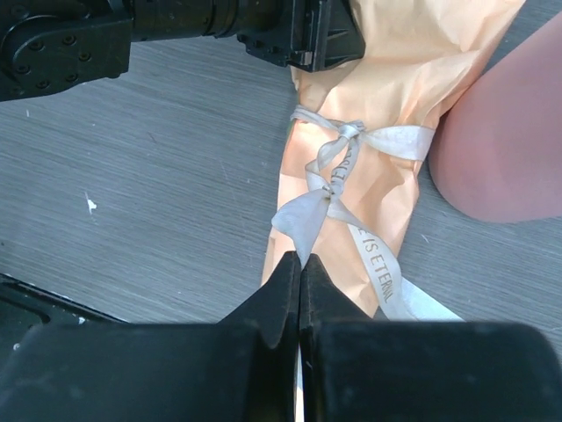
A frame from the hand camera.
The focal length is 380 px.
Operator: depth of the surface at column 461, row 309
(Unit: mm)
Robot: 341
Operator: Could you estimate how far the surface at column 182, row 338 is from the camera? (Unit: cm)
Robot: 3.4
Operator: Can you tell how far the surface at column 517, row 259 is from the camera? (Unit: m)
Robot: 0.335
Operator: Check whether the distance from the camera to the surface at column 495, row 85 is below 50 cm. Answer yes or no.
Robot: Yes.
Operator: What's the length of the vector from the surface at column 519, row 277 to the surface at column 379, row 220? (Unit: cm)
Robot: 14.9
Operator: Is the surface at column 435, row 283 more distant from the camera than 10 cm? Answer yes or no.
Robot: Yes.
